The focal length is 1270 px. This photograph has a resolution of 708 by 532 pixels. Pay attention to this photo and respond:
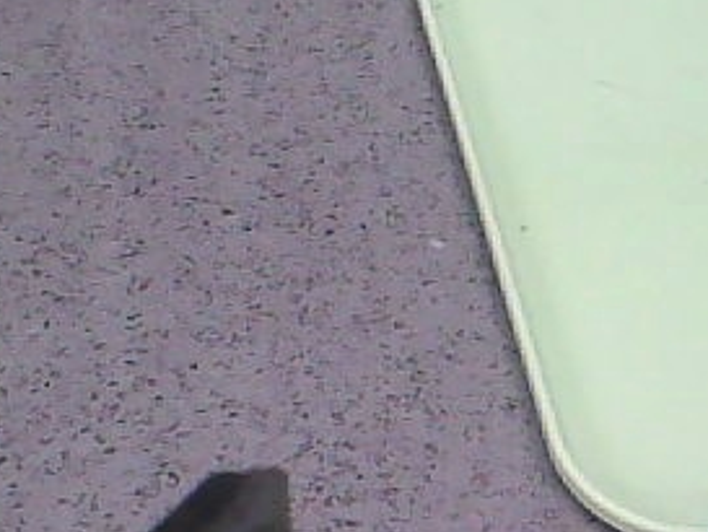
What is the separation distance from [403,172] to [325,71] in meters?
0.054

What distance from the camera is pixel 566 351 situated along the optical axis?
0.360 metres

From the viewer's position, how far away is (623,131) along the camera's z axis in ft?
1.382

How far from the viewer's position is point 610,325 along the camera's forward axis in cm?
36.7

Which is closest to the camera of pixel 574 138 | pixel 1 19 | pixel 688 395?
pixel 688 395

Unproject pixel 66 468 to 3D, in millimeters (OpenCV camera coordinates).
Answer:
(-71, 51, 332)

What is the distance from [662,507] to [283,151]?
0.166 meters

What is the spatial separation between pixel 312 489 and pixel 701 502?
10.2cm

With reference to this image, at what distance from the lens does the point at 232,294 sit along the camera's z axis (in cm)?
37.1

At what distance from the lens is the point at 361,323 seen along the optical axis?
0.366m

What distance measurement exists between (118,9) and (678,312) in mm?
220

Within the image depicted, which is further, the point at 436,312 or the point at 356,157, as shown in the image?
the point at 356,157

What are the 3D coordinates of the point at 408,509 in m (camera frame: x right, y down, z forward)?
(0.014, 0.062, 0.327)

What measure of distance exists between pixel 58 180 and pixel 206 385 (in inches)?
3.51

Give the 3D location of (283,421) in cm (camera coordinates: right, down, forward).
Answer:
(-1.8, 4.1, 34.3)

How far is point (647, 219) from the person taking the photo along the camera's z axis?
0.395m

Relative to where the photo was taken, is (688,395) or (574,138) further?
(574,138)

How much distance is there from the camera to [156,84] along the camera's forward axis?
0.428 meters

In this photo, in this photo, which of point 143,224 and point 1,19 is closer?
point 143,224

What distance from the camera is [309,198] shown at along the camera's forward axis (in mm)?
397

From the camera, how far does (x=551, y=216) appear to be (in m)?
0.394

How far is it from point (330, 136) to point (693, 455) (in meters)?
0.157

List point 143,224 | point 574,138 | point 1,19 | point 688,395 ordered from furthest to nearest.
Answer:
point 1,19, point 574,138, point 143,224, point 688,395
